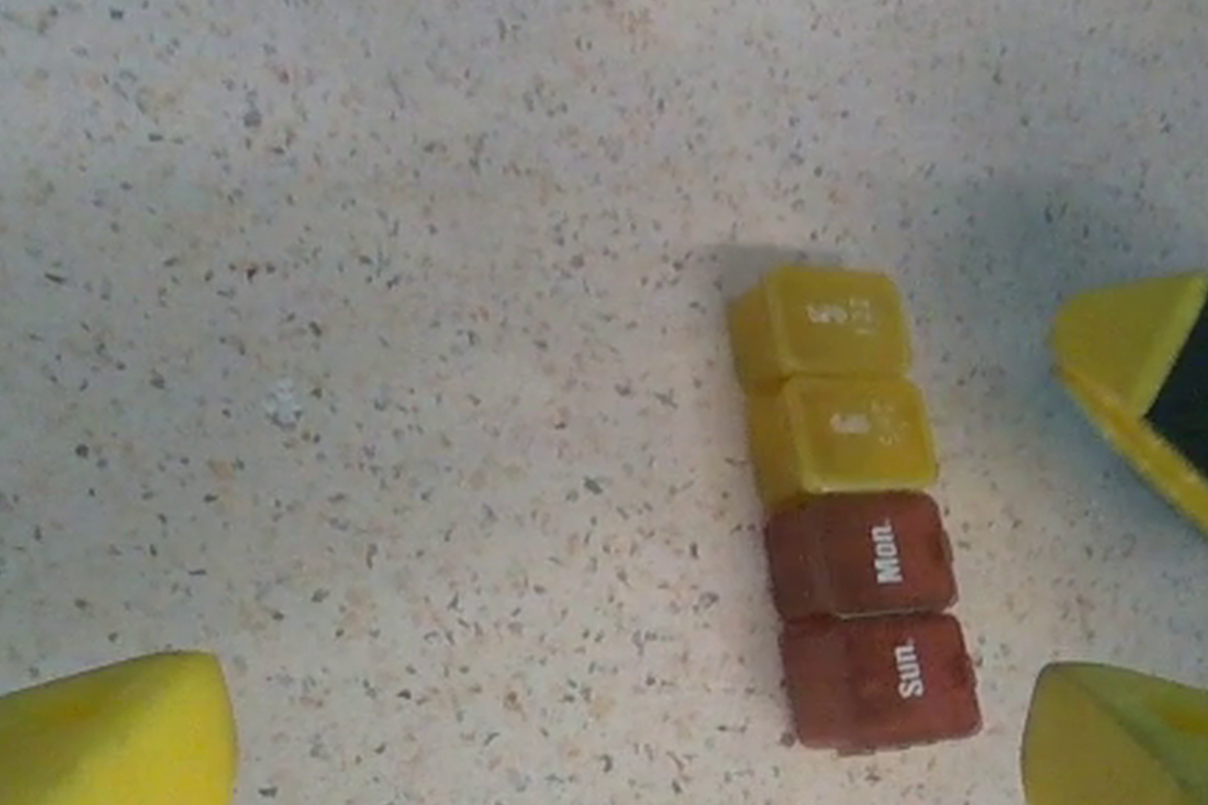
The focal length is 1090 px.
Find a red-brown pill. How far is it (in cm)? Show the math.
Location: (884, 681)
Edge pixels: (790, 692), (969, 667)
Span in pixels = sqrt((969 - 790)**2 + (692 - 667)**2) = 181 px
Real span ~ 4.2 cm
Depth = focal length * real span / span in pixels = 1090 * 4.2 / 181 = 25.3 cm
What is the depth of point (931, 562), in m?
0.256
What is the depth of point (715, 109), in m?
0.315
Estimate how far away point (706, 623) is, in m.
0.254
